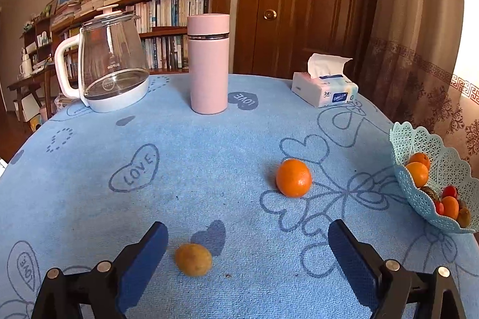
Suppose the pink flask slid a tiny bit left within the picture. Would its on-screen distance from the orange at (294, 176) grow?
yes

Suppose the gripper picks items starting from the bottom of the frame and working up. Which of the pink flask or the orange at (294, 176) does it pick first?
the orange

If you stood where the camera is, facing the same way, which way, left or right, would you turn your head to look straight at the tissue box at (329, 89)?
right

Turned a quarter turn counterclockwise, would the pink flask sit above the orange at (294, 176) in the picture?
no

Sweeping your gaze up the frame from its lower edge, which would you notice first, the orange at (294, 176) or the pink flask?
the orange

